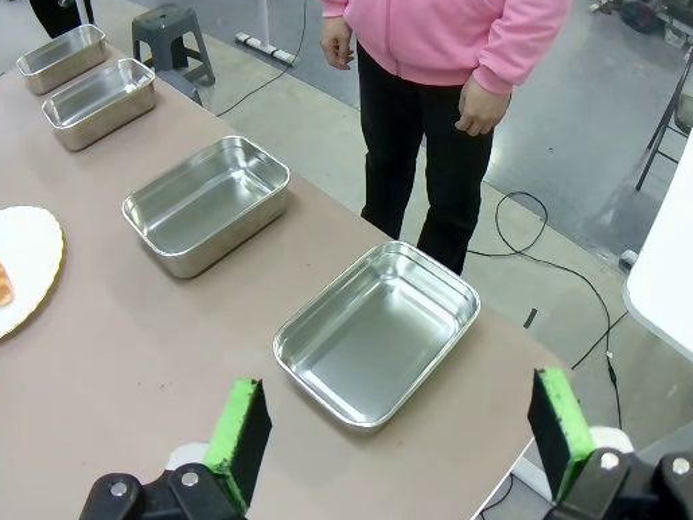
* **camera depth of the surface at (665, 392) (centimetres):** 135
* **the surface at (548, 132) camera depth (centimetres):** 220
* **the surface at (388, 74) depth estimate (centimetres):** 103
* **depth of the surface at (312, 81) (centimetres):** 240
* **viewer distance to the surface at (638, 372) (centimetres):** 140
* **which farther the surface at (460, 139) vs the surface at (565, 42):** surface at (565, 42)
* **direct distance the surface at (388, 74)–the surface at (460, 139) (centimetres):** 22
